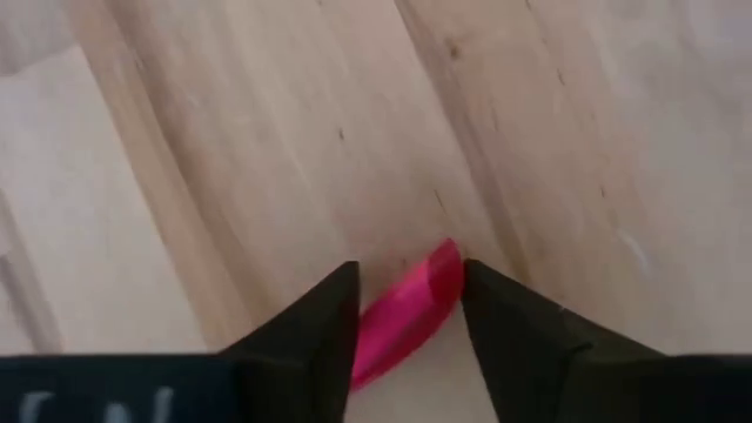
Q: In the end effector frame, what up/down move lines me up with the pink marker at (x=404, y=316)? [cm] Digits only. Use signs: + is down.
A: 0.4
